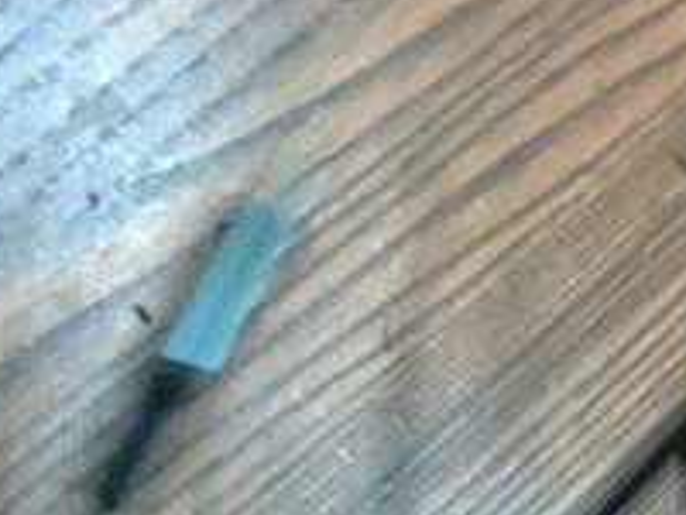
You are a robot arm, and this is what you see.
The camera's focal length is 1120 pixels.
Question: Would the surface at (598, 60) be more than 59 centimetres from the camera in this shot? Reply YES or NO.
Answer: NO

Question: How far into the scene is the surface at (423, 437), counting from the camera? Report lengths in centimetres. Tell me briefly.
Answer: Depth: 22.9 centimetres.

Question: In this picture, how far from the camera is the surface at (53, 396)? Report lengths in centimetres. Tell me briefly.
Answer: Around 20.8 centimetres.

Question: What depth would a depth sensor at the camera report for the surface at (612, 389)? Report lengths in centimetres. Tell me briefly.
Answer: Depth: 24.3 centimetres.

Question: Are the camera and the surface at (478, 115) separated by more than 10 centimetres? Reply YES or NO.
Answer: YES

